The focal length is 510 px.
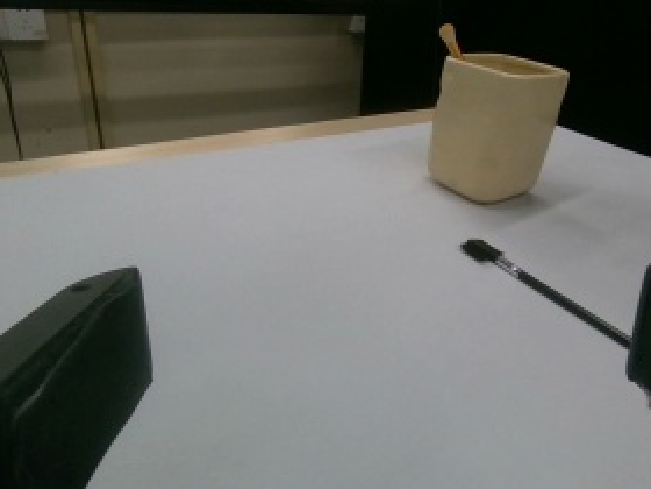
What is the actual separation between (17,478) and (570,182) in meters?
0.532

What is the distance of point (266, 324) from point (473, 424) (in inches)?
4.64

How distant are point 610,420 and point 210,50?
1.583m

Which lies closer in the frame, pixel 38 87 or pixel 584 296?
pixel 584 296

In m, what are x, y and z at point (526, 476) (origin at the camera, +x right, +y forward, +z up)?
(0.083, 0.205, -0.096)

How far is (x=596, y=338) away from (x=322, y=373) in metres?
0.163

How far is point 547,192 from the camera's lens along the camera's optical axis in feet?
1.548

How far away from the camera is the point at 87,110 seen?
1449 millimetres

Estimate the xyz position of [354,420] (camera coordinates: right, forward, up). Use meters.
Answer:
(0.013, 0.224, -0.079)

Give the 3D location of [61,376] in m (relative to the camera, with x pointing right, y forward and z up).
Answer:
(-0.034, 0.064, -0.017)

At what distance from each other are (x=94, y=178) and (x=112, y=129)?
1221 millimetres

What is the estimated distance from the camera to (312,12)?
4.231 ft

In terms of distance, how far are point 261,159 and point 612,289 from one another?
12.50 inches

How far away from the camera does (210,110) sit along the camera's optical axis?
1.662 metres

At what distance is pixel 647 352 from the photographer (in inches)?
3.34

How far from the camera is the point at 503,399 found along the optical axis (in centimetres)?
24.1

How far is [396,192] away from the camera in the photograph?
1.456ft

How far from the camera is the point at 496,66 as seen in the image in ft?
1.498

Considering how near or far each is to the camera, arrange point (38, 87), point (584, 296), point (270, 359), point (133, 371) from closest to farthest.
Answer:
point (133, 371), point (270, 359), point (584, 296), point (38, 87)

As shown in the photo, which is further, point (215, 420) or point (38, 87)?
point (38, 87)

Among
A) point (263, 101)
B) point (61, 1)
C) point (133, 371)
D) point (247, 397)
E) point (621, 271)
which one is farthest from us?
point (263, 101)

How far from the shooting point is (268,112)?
5.844ft
